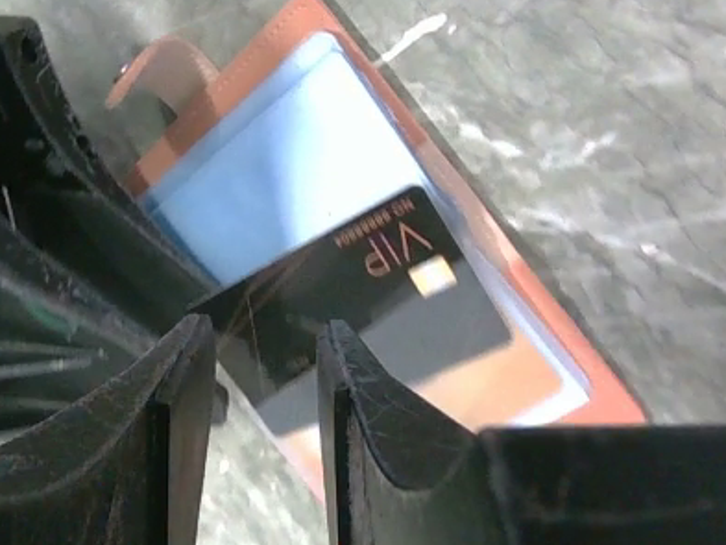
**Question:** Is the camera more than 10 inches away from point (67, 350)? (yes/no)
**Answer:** No.

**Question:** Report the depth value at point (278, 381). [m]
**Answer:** 0.23 meters.

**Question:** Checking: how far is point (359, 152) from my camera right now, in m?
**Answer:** 0.22 meters.

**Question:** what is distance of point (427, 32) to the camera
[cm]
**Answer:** 21 centimeters.

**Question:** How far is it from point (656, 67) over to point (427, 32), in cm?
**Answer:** 6 centimeters.

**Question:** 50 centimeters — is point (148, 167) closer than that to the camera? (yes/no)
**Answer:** Yes.

